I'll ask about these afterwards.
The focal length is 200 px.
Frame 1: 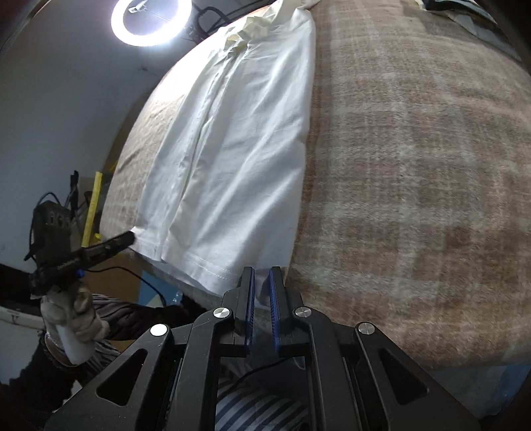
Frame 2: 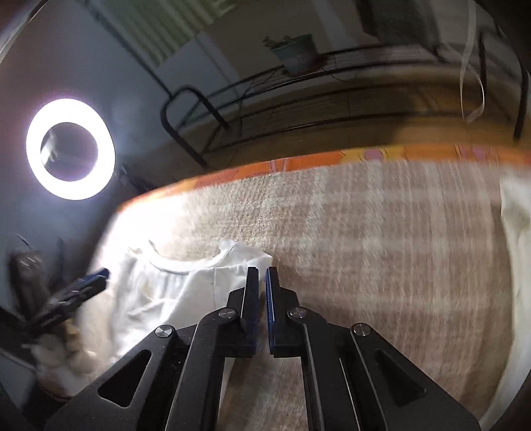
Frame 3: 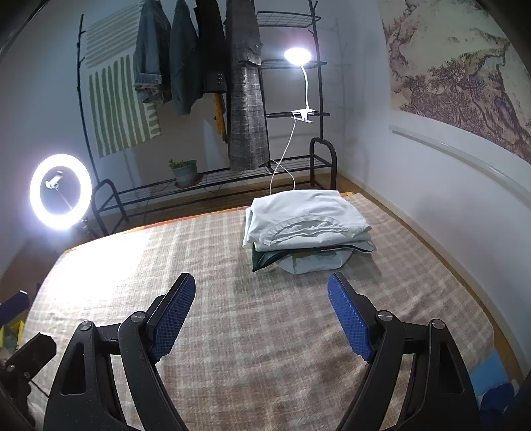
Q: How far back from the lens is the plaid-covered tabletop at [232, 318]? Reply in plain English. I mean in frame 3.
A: Approximately 303 mm.
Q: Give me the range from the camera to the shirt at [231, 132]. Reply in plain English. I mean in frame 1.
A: Maybe 169 mm.
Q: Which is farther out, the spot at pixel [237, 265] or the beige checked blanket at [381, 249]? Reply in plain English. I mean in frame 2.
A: The spot at pixel [237, 265] is further.
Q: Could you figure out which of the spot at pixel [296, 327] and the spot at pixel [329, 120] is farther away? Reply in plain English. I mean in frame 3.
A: My answer is the spot at pixel [329, 120].
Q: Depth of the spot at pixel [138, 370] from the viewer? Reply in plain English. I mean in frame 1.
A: Its depth is about 48 mm.
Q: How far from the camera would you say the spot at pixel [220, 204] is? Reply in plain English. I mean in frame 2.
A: Depth: 215 mm.
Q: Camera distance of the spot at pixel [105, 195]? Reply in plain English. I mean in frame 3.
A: Maybe 1155 mm.
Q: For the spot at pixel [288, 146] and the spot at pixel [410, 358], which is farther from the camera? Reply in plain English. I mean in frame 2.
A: Farther: the spot at pixel [288, 146]
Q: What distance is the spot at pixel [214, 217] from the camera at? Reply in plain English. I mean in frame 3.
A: I'd estimate 585 mm.
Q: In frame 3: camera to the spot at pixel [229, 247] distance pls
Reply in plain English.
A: The camera is 460 mm from the spot at pixel [229, 247].
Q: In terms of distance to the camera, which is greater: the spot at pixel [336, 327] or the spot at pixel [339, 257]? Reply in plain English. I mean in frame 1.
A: The farther one is the spot at pixel [339, 257].
